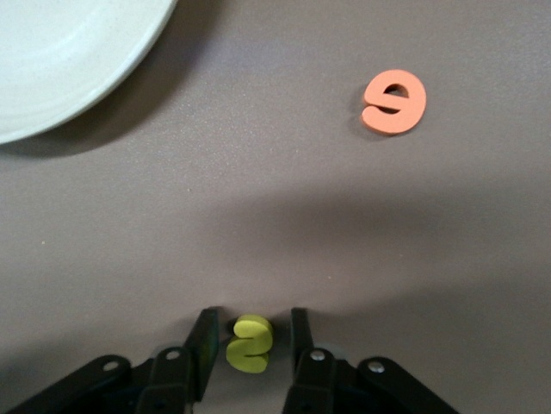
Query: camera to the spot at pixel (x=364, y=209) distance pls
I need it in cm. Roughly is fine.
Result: 15
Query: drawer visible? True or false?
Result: false
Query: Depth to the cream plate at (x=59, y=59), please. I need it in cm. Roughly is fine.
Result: 15
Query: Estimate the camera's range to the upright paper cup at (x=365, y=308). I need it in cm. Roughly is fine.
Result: not found
